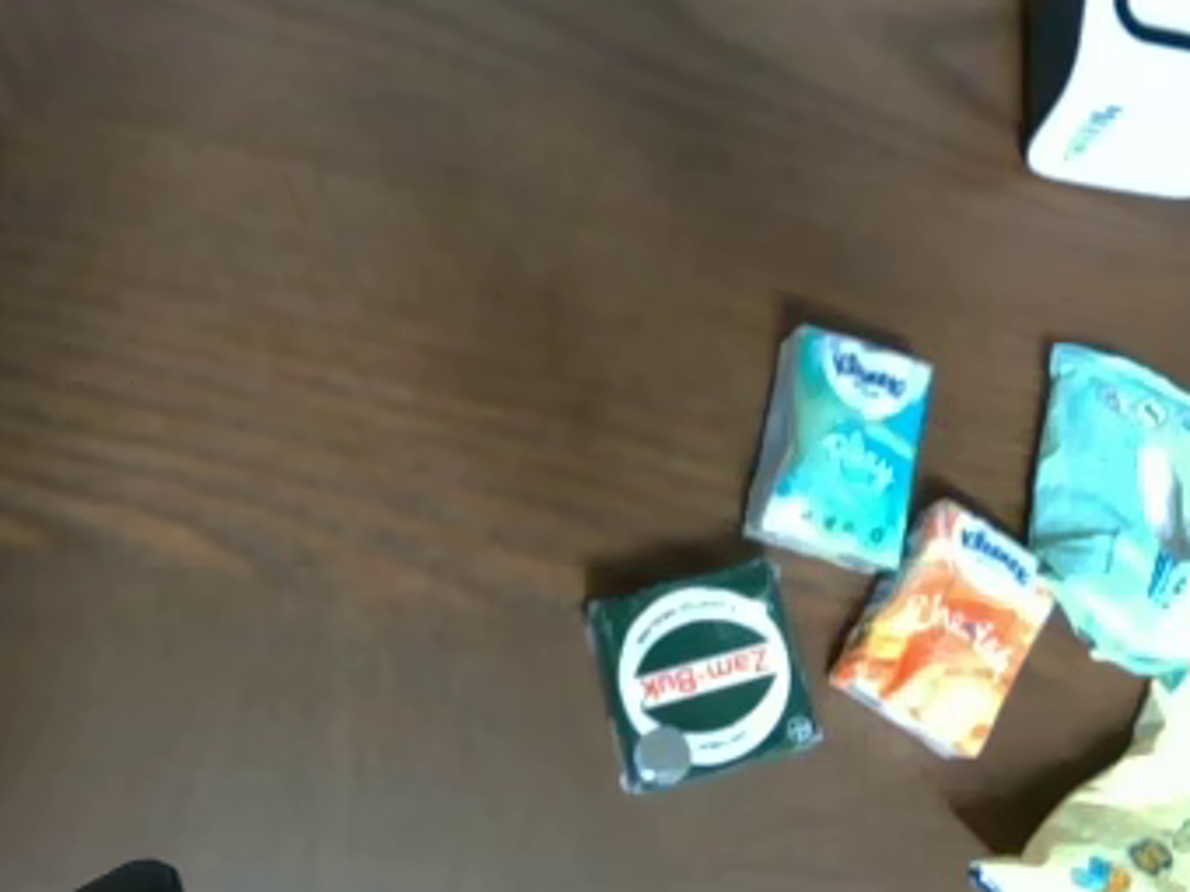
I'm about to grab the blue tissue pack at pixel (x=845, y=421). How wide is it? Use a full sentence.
Side to side, the width of the blue tissue pack at pixel (x=845, y=421) is about 5 centimetres.
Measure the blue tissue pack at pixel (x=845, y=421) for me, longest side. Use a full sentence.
Measured along its longest side, the blue tissue pack at pixel (x=845, y=421) is about 8 centimetres.
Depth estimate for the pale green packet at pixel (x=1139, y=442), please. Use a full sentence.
Measured from the camera, the pale green packet at pixel (x=1139, y=442) is 41 centimetres away.
